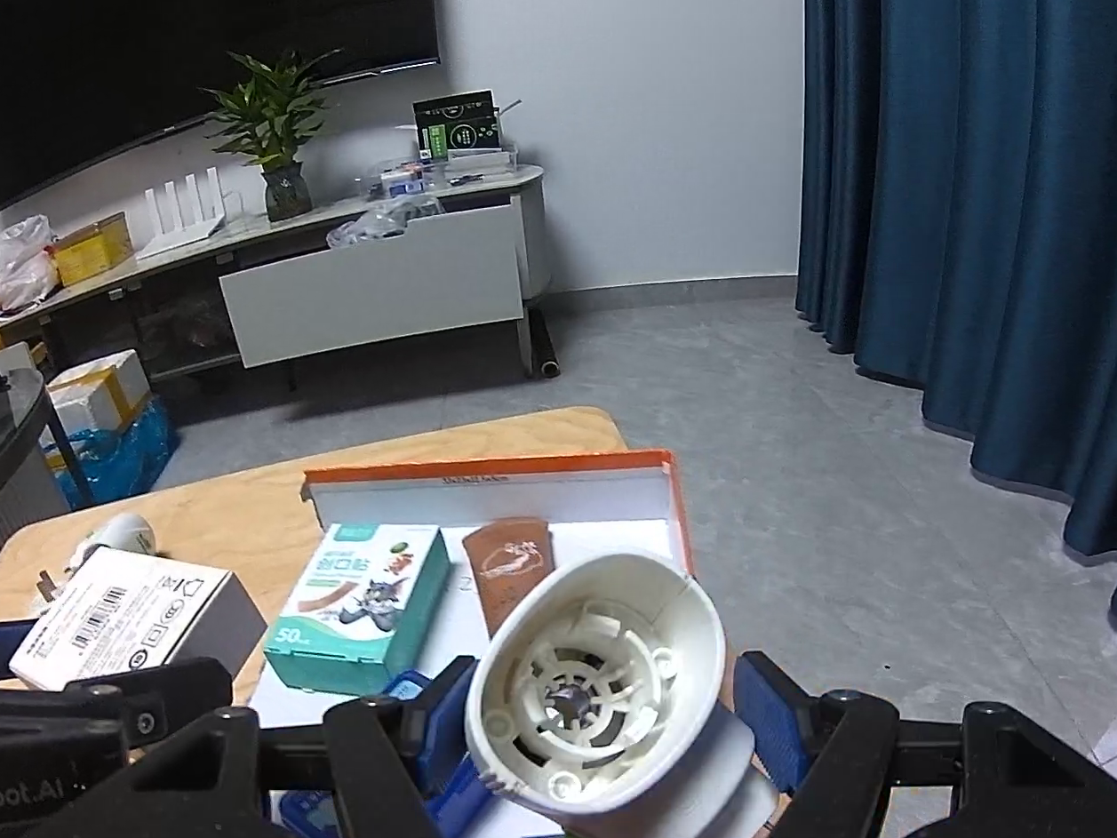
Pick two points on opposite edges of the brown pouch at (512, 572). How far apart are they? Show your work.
Physical size ≈ 4.1 cm
Opposite edges: (475, 583), (553, 561)
Size in the image = √((553 - 475)² + (583 - 561)²) = 81 px
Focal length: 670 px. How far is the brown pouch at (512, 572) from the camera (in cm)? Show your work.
Depth = focal length × physical size / size in the image = 670 × 4.1 / 81 = 33.9 cm
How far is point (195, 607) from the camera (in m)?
0.152
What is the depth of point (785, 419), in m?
1.246
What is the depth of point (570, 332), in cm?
161.7
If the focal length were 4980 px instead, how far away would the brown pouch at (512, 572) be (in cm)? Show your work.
Depth = focal length × physical size / size in the image = 4980 × 4.1 / 81 = 252.1 cm
